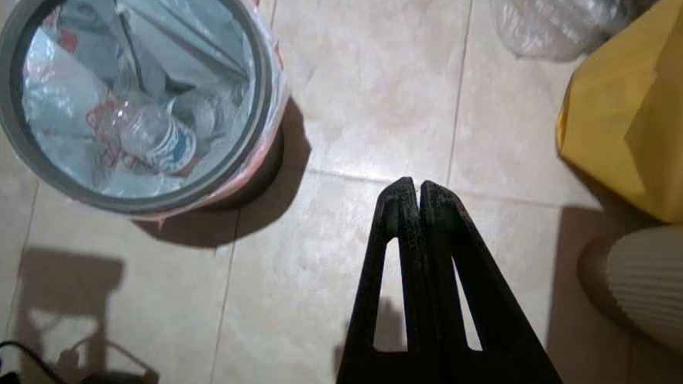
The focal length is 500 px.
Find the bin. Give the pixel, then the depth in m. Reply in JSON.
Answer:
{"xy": [3, 110], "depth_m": 0.498}

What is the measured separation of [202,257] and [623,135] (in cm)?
61.6

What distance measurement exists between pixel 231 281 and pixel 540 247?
474 millimetres

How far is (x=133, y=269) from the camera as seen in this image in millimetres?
761

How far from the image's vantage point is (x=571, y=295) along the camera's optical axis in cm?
72.3

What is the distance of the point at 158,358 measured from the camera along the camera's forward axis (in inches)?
29.13

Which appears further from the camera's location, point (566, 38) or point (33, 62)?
point (566, 38)

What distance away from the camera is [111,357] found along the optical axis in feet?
2.439

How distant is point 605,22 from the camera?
667 mm

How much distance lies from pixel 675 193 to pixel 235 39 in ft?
1.753

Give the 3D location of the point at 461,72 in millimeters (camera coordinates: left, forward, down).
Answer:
(-188, 771, -187)

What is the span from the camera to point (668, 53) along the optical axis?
53.0cm

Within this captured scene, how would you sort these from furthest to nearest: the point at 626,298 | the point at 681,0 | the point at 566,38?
the point at 566,38
the point at 626,298
the point at 681,0

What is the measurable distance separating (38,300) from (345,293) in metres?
0.460

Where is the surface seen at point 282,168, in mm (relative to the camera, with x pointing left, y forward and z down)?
(90, 771, -35)

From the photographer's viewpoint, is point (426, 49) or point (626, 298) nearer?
point (626, 298)

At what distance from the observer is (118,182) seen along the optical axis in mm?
518

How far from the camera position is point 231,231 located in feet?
2.502
